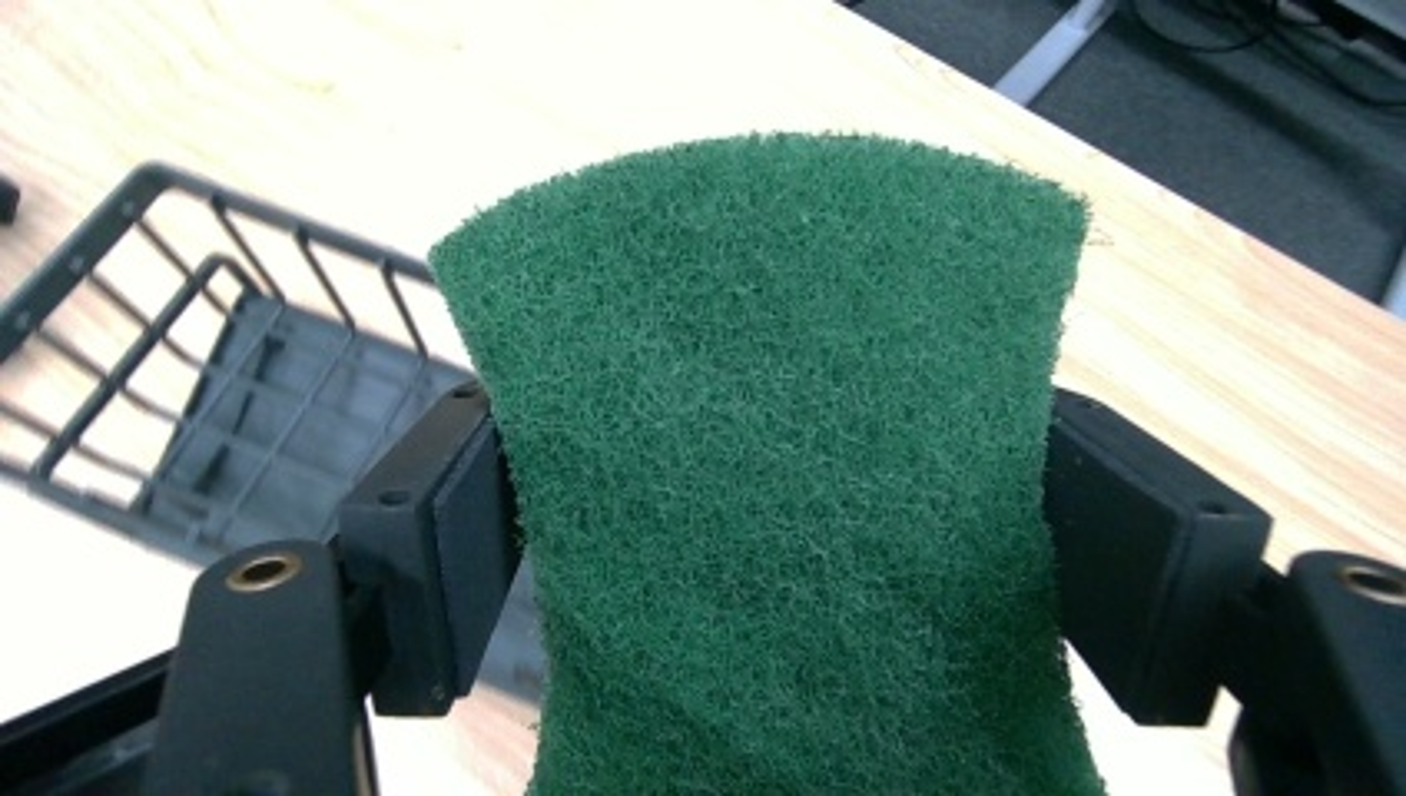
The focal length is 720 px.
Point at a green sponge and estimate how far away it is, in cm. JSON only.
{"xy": [754, 306], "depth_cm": 7.2}
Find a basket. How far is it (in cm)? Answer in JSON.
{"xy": [230, 349], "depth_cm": 25.0}
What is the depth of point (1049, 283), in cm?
7.5
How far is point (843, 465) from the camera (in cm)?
7.4
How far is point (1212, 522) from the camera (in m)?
0.065
